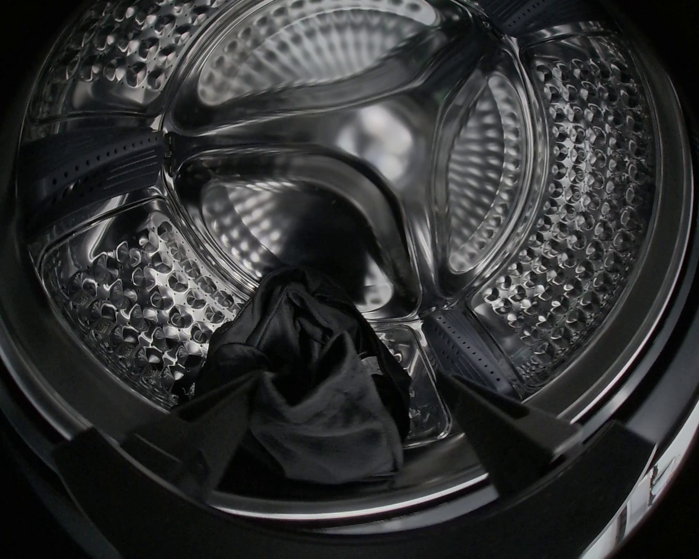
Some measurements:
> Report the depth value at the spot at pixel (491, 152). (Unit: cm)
16.7cm or so.
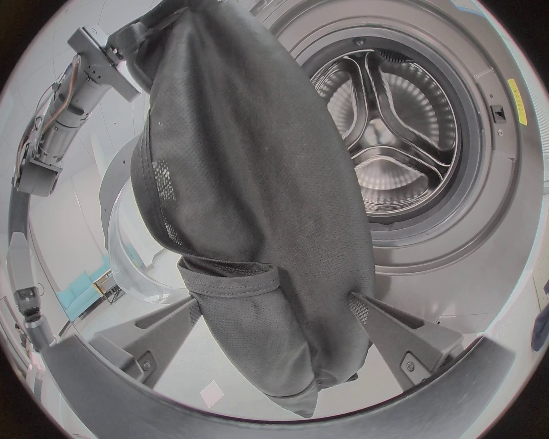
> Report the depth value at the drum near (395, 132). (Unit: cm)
30.1cm or so.
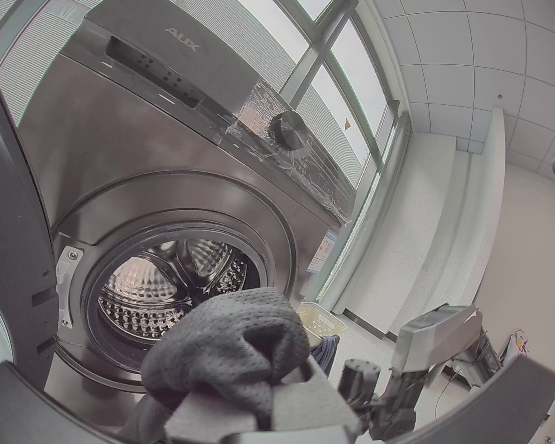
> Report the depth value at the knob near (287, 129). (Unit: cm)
24.6cm or so.
